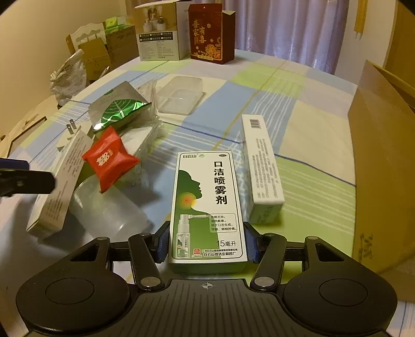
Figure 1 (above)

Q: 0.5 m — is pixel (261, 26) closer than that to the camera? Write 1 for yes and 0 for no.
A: 0
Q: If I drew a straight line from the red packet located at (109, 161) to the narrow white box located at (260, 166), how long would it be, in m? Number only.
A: 0.138
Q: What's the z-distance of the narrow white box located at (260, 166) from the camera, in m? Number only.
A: 0.169
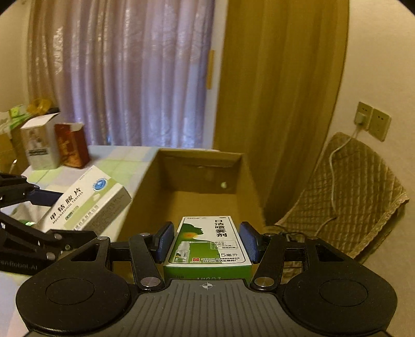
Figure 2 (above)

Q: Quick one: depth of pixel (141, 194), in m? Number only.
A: 0.350
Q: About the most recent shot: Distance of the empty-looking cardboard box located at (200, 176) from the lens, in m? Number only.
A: 0.498
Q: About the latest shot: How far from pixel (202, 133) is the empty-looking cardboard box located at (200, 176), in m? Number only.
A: 1.096
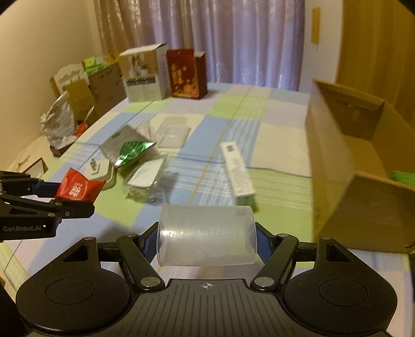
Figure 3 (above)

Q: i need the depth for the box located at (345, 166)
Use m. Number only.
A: 0.158
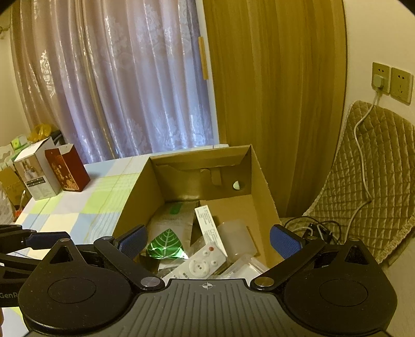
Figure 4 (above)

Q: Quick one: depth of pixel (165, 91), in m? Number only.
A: 1.303
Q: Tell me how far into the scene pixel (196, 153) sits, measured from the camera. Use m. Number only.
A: 0.377
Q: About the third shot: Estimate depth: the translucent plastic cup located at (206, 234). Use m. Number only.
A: 0.120
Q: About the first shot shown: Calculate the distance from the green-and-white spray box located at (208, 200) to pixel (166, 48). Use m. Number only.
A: 0.489
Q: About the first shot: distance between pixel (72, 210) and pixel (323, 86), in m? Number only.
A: 0.540
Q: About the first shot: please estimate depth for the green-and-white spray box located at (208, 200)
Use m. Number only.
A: 0.139
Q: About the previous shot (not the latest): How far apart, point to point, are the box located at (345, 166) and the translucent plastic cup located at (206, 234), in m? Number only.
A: 0.152
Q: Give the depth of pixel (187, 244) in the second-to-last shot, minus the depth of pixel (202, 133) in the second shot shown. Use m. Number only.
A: -1.415
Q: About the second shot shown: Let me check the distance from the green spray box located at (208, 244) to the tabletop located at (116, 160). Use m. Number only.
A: 0.623
